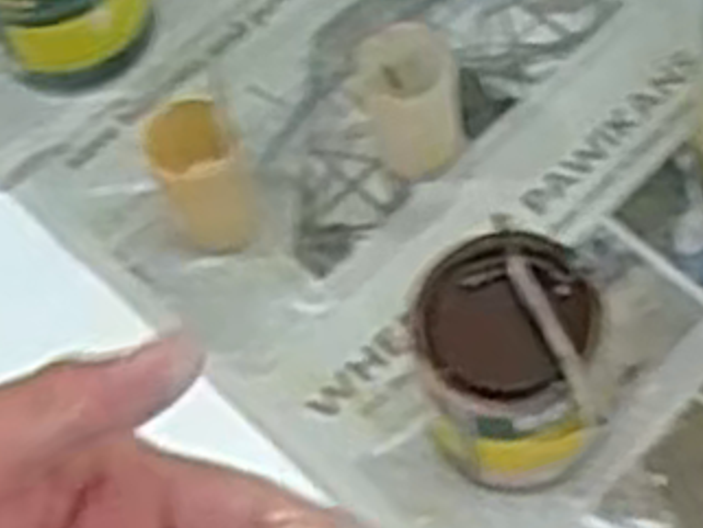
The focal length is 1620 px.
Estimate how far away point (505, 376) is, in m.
0.589
